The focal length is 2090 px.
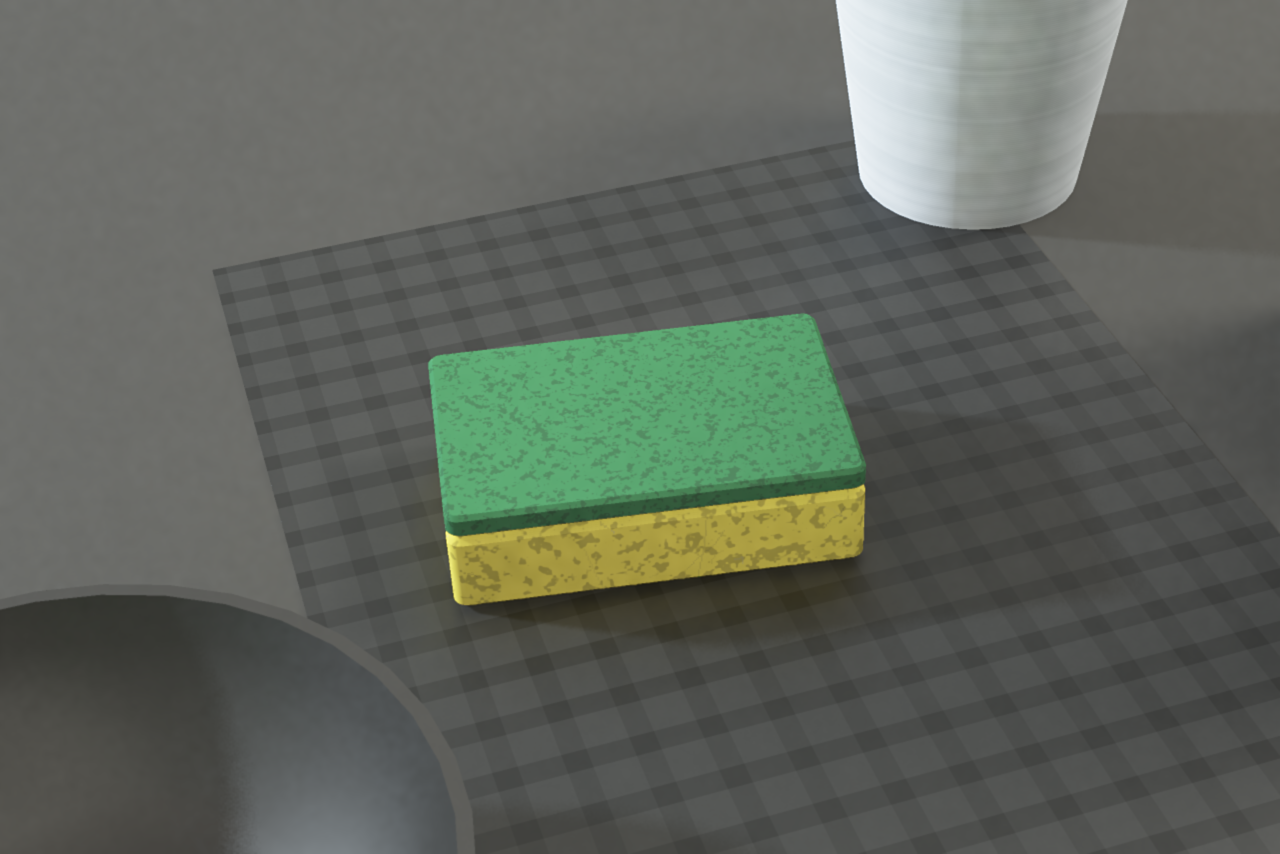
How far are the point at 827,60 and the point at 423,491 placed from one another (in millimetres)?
228

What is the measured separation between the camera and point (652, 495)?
450 millimetres

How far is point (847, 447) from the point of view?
1.507ft

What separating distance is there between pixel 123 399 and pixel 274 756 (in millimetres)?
154

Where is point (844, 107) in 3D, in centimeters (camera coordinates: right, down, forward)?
(6.1, -9.6, 62.7)

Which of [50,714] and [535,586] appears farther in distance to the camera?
[535,586]

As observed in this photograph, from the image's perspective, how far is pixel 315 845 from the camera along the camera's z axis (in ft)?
1.301

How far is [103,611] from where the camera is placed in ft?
1.347

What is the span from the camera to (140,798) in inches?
16.19

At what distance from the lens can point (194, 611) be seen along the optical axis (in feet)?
1.339

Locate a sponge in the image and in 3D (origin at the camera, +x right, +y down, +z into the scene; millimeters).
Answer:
(644, 458), at (1, 7, 459)

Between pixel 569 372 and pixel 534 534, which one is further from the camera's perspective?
pixel 569 372

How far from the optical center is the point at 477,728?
436mm

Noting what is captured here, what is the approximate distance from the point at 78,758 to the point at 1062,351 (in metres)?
0.260

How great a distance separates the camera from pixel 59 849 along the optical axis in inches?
16.05

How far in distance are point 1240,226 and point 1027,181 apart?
0.061 metres

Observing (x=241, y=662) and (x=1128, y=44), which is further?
(x=1128, y=44)

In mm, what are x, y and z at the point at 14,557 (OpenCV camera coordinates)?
(-145, 30, 484)
